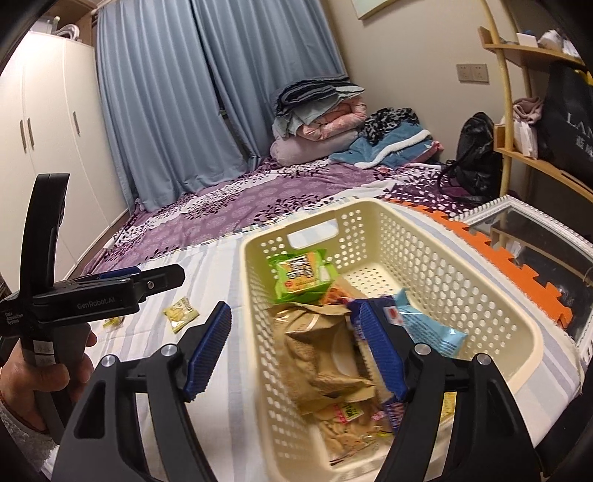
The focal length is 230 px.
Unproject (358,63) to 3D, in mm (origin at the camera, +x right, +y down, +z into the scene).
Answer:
(458, -1317, 1229)

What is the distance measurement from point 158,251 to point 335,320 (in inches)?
35.84

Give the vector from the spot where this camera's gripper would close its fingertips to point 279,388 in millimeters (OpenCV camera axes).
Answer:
(-14, 73, 19)

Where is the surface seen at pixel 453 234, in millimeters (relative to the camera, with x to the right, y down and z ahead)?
(283, -18, 337)

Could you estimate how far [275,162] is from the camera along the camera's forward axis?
147.9 cm

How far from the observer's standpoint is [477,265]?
0.861 ft

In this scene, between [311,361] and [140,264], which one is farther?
[140,264]

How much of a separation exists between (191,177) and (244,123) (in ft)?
1.777

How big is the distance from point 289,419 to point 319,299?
0.142m

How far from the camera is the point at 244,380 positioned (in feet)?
0.747

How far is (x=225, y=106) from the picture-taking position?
4.180 feet

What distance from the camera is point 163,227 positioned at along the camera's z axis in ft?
3.490

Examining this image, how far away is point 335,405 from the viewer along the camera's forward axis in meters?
0.147

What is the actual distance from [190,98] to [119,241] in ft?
3.412

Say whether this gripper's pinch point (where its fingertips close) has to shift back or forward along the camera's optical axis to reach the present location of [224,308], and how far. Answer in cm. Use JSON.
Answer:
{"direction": "back", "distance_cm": 2.3}

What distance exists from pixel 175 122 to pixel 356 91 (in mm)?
1202

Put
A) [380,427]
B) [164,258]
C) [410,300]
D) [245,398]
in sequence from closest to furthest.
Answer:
[380,427]
[245,398]
[410,300]
[164,258]

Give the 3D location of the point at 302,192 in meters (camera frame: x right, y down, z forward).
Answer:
(0.030, -0.227, 0.980)

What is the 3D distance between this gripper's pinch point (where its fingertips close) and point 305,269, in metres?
0.144

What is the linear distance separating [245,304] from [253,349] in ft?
0.163

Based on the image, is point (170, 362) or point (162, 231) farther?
point (162, 231)

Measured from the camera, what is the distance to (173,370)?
0.206ft

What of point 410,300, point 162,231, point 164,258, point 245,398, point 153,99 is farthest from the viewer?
point 153,99

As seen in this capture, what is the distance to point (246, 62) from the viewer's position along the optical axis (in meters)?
1.196

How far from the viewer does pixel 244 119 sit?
1.365 m

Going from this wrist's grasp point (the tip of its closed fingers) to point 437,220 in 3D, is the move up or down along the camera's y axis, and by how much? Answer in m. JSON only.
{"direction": "up", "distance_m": 0.084}

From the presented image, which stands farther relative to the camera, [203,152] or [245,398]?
[203,152]
